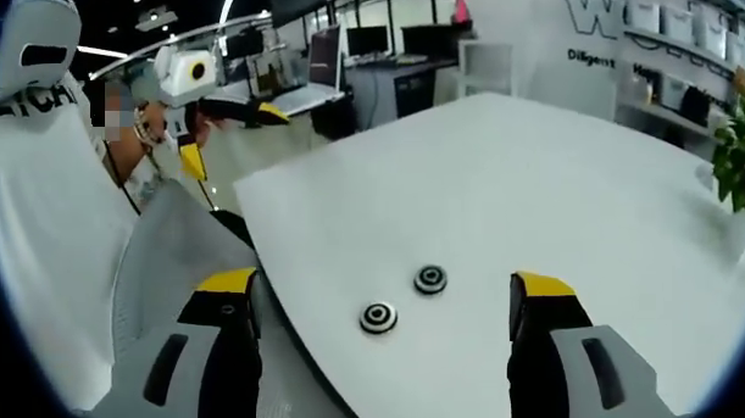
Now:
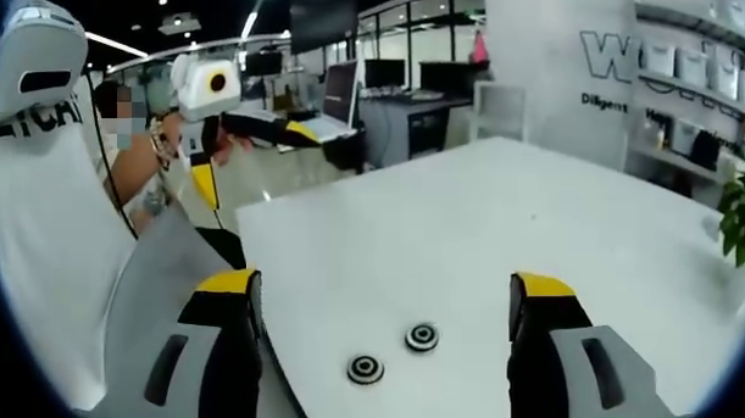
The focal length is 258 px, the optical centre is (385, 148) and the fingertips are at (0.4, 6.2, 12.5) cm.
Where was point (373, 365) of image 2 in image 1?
[385, 313]
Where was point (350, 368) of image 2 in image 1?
[362, 317]
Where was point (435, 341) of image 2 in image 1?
[444, 283]
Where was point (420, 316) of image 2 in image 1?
[425, 261]
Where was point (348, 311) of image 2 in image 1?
[353, 262]
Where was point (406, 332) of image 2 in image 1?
[414, 274]
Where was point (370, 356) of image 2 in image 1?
[381, 303]
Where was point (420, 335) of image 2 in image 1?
[428, 277]
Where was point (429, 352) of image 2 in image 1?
[439, 295]
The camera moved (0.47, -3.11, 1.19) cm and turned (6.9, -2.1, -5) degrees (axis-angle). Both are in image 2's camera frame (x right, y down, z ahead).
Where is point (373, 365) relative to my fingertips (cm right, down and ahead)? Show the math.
In image 1: (385, 313)
Lens distortion: too large to triangulate
Depth by eye ≈ 21.7 cm
Right of the camera ≈ -1.4 cm
Down from the camera ≈ 24.8 cm
From the fingertips = (right, down, depth) - fingertips = (-1.4, 24.8, 21.7) - (0.4, 6.2, 12.5) = (-1.8, 18.6, 9.2) cm
Between the fingers? no
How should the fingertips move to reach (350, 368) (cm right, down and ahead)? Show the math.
In image 1: (362, 317)
Lens distortion: too large to triangulate
Depth by eye ≈ 21.4 cm
Right of the camera ≈ -4.0 cm
Down from the camera ≈ 25.2 cm
From the fingertips = (right, down, depth) - fingertips = (-4.0, 25.2, 21.4) - (0.4, 6.2, 12.5) = (-4.4, 19.0, 8.9) cm
Between the fingers? no
